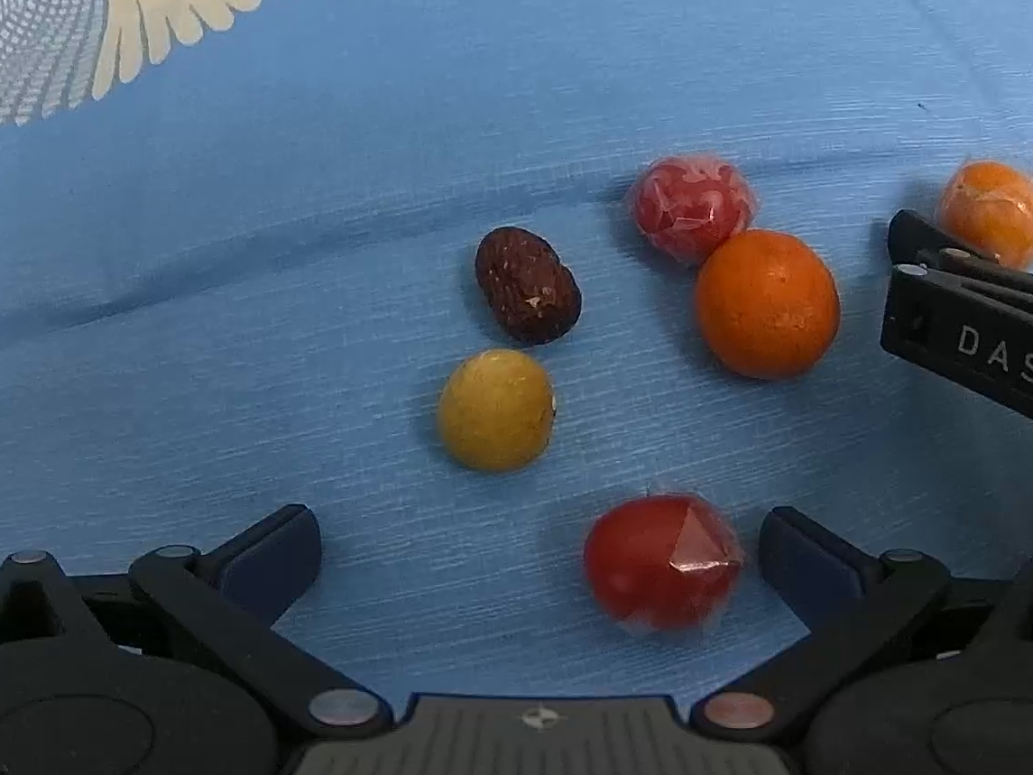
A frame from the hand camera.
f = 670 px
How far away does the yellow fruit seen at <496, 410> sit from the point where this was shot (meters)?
~0.144m.
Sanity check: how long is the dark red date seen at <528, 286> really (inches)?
~1.3in.
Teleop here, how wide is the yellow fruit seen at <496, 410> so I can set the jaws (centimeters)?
~2.7cm.
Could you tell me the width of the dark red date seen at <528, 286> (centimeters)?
~2.2cm.
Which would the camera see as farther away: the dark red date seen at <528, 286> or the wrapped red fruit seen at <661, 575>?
The dark red date.
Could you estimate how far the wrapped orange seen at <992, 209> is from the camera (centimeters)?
~17.0cm.
